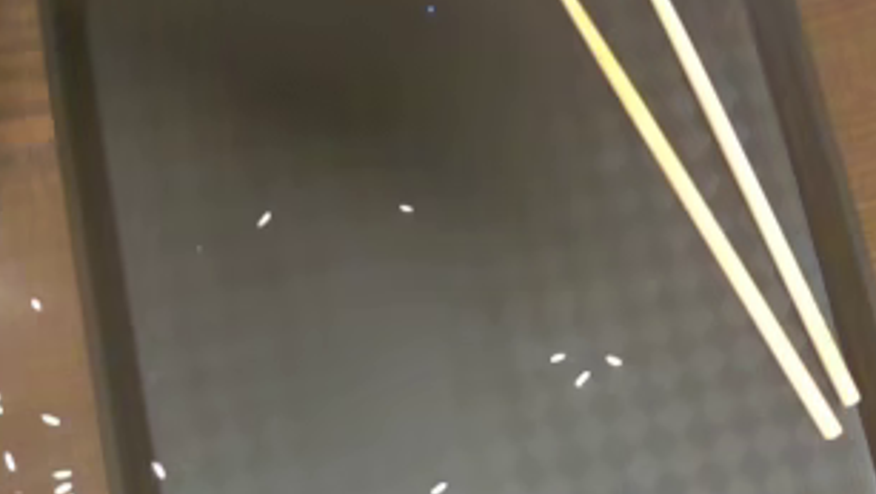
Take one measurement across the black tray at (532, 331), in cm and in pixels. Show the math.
True size ≈ 30.7 cm
Edges: (103, 396), (871, 281)
Size in the image = √((871 - 103)² + (396 - 281)²) = 777 px
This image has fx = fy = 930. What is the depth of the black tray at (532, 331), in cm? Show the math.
Distance = focal length · true size / size in the image = 930 · 30.7 / 777 = 36.7 cm
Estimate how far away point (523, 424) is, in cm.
35.8
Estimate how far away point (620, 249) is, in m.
0.373
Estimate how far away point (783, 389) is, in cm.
36.9
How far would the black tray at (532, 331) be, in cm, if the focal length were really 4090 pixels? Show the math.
Distance = focal length · true size / size in the image = 4090 · 30.7 / 777 = 161.6 cm
